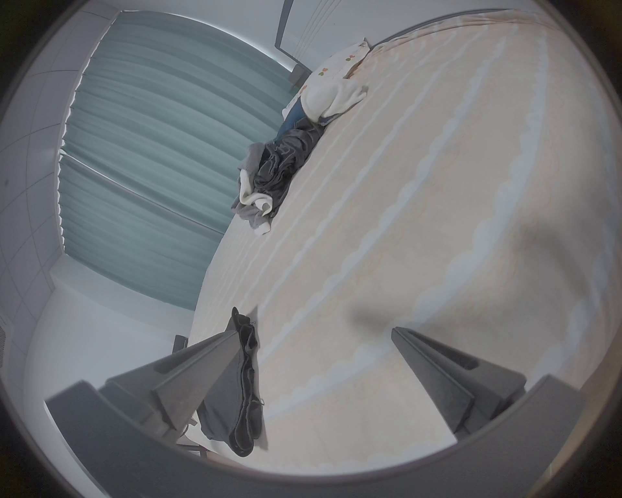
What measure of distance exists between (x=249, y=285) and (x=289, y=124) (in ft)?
1.355

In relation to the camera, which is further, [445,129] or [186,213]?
[186,213]

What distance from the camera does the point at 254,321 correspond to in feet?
0.877

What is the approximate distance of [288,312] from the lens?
203 millimetres

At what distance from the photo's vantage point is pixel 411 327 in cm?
9.1

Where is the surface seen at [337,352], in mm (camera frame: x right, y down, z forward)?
(22, 85, 125)

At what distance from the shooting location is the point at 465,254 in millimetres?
80

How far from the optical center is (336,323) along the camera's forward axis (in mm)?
139

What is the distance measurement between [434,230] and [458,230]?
0.054 ft

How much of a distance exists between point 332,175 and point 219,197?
1.631 metres

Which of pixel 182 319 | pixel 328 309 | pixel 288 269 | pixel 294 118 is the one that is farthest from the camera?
pixel 182 319

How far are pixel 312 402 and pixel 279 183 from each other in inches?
16.77

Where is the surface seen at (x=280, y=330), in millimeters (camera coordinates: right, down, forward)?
(-38, 103, 200)

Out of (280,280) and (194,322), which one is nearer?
(280,280)

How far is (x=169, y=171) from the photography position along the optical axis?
47.50 inches

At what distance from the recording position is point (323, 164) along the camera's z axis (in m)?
0.300

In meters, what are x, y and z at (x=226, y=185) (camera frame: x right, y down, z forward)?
(-0.812, -0.619, 1.474)

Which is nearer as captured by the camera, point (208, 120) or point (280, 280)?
point (280, 280)

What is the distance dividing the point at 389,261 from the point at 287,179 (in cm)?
36.7

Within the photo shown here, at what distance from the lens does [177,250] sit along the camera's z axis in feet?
5.530

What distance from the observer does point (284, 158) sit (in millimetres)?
369

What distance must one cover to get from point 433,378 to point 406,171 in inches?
6.36

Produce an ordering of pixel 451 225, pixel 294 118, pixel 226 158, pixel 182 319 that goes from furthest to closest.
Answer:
pixel 182 319
pixel 226 158
pixel 294 118
pixel 451 225
